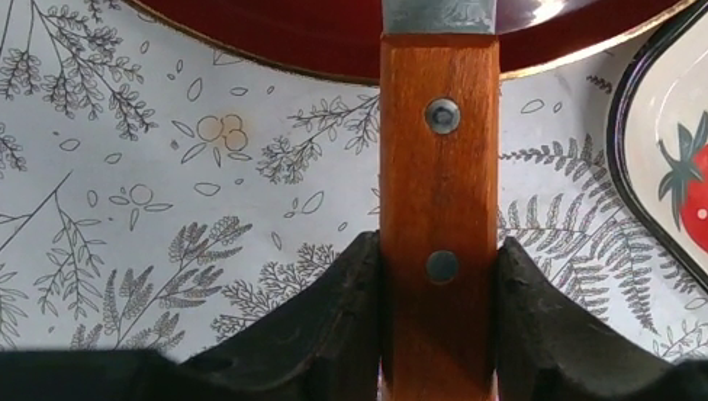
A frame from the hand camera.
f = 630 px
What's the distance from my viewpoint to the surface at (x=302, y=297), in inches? about 4.1 inches
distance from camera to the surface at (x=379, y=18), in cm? about 20.9 centimeters
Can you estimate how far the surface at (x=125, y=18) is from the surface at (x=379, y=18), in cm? about 8.5 centimeters
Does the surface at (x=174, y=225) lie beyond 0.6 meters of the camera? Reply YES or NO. NO
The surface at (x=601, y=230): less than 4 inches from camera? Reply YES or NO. NO
